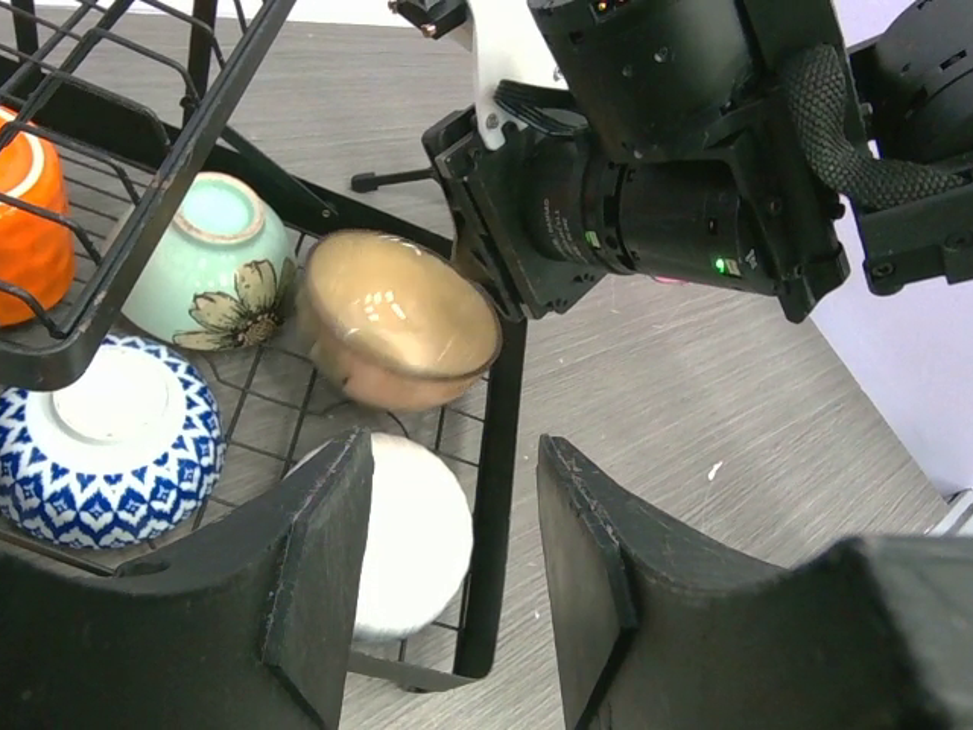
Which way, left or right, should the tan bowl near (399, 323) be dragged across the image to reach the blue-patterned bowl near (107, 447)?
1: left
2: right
1
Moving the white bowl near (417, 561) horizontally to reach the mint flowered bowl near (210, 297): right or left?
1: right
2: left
2
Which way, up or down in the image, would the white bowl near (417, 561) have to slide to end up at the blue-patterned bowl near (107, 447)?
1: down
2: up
2
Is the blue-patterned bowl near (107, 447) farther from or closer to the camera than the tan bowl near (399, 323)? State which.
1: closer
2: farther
1
